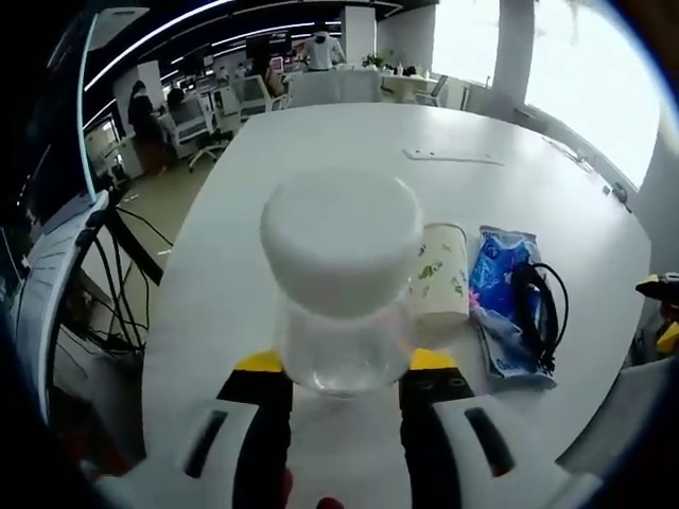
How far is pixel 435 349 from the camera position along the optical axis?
0.18 metres

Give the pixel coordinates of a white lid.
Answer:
(342, 270)

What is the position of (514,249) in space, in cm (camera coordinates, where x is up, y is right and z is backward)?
(0.5, 20.4, -21.7)

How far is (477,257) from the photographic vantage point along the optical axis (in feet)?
0.78

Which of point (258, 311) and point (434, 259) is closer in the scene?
point (434, 259)

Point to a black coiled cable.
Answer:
[540, 302]

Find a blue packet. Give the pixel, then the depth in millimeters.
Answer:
(503,292), 195 millimeters

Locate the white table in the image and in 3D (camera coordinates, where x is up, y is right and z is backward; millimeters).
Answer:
(319, 138), at (290, -67, -509)

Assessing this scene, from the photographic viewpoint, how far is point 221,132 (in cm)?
228.6

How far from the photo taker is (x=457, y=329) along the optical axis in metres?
0.19

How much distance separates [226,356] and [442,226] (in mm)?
237

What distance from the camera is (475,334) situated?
0.619ft

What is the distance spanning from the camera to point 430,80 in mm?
2513

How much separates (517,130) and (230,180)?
1.35 metres

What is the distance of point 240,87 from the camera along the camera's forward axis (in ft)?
5.32

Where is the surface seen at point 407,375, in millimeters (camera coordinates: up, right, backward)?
(-50, 25, -79)

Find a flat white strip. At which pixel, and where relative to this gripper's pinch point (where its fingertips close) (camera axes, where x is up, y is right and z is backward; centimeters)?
[451, 156], offset (27.9, 25.0, -32.7)

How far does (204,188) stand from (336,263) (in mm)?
464

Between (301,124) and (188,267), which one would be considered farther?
(301,124)

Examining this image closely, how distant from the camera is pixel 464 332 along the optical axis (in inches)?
7.55

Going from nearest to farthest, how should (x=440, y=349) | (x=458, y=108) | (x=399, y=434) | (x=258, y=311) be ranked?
(x=399, y=434) < (x=440, y=349) < (x=258, y=311) < (x=458, y=108)

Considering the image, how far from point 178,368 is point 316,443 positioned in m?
0.16
